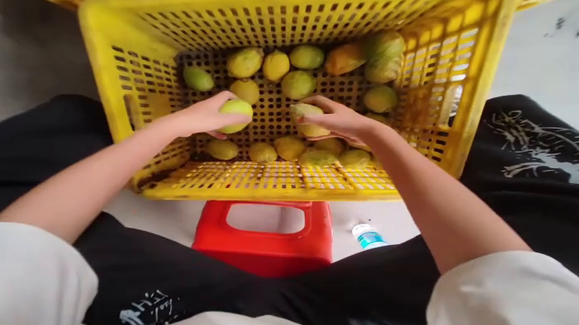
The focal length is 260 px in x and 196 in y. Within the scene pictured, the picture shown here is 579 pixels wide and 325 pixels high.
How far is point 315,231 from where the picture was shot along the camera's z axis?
0.48m

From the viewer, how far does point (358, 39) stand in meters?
0.48

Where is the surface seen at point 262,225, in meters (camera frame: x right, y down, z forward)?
(-0.075, 0.231, 0.689)

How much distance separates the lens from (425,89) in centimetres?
46.1

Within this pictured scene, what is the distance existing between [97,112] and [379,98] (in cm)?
49.4

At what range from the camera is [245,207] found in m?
0.69

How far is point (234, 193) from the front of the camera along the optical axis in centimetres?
40.1

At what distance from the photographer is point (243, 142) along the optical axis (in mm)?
604

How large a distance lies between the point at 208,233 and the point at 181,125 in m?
0.27

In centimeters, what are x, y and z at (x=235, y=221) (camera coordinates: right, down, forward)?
(-15.2, 22.0, 68.8)

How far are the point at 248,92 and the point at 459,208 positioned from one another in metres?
0.43

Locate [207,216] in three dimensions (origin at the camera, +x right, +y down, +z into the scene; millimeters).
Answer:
(-168, 146, 498)

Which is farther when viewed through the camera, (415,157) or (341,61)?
(341,61)

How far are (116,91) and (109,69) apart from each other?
37 millimetres

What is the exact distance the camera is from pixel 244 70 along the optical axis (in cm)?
50.3

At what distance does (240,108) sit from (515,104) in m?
0.40

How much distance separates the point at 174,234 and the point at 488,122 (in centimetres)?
76.4

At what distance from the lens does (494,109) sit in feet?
1.46

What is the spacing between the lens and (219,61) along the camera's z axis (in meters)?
0.55
